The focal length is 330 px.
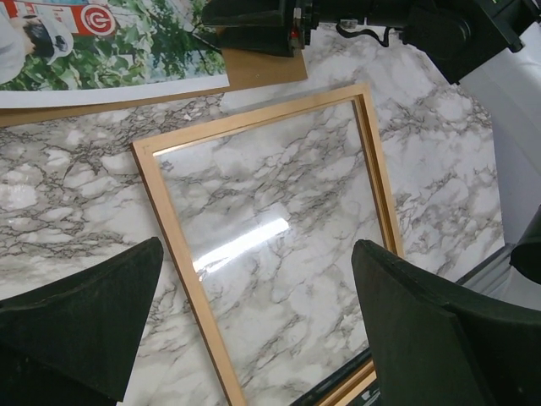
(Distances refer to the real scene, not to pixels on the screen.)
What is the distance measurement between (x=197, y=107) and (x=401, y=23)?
0.222 meters

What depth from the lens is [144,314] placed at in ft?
0.415

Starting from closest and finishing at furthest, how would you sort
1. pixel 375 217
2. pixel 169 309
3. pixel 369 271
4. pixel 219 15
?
pixel 369 271, pixel 219 15, pixel 169 309, pixel 375 217

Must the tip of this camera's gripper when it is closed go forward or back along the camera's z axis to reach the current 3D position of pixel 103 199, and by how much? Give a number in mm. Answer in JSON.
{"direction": "forward", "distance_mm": 174}

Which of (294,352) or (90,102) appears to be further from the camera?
(294,352)

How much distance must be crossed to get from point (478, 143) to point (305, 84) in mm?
445

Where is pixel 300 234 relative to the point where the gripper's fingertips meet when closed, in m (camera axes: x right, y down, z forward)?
(0.044, 0.019, 0.299)

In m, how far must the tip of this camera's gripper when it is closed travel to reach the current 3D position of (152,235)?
0.233

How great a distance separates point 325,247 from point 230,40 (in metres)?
0.291

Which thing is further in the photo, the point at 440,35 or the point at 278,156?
the point at 278,156

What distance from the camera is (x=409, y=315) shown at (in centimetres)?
8.9

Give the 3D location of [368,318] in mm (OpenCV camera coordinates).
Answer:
(36, 42, 126)

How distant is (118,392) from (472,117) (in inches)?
29.42

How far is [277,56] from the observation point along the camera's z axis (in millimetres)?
413

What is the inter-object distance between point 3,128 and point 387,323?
0.336 meters

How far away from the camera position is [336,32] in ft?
1.519

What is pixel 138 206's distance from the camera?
34.0 centimetres

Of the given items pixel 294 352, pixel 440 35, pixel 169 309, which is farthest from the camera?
pixel 294 352

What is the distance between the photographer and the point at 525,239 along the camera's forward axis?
0.339 meters

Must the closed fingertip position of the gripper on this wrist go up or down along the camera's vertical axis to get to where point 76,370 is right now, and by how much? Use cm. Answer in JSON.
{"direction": "down", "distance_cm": 2.3}

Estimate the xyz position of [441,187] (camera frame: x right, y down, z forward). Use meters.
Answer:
(0.314, -0.037, 0.611)

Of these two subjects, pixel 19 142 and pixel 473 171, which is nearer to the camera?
pixel 19 142

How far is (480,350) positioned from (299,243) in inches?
15.33

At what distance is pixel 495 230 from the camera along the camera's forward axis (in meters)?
0.725

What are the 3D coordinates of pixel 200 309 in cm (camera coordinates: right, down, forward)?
(-7.9, 11.1, 36.0)

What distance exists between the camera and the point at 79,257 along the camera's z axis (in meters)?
0.315

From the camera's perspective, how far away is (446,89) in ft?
1.987
